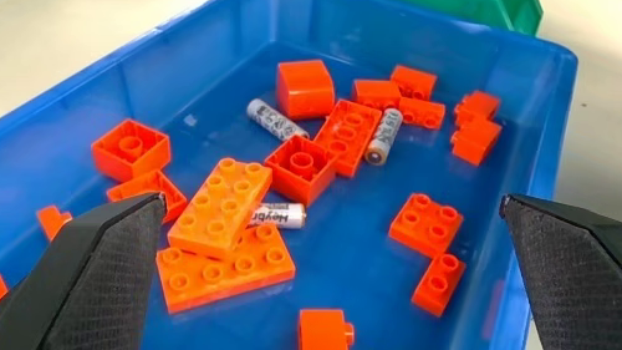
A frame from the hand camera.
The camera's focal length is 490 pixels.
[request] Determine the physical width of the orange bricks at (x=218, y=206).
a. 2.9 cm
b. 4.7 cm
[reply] a
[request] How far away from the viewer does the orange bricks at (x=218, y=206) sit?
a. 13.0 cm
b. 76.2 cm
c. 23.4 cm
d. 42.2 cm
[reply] c
